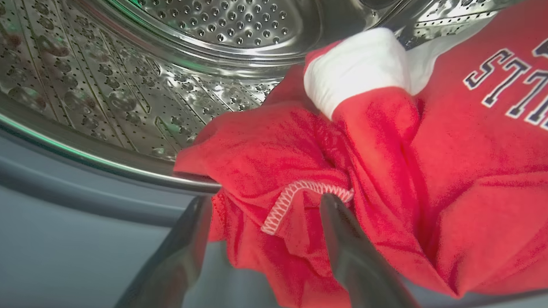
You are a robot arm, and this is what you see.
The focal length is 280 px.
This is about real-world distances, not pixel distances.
Prompt: how far apart the spot at (242, 241) and the spot at (81, 297)
Response: 7.6 cm

Prompt: Please report the distance between the lens and the spot at (8, 251).
Response: 10.5 cm

Prompt: How far from the camera would you say the spot at (242, 241) is?
Response: 15.2 cm

Prompt: Give me the depth of the spot at (38, 279).
Response: 10.7 cm

Prompt: From the camera's point of view, which is nearer: the spot at (81, 297) or the spot at (28, 146)?
Response: the spot at (81, 297)

Prompt: Is it more than 21 cm from the camera to the spot at (30, 275)?
Response: nope

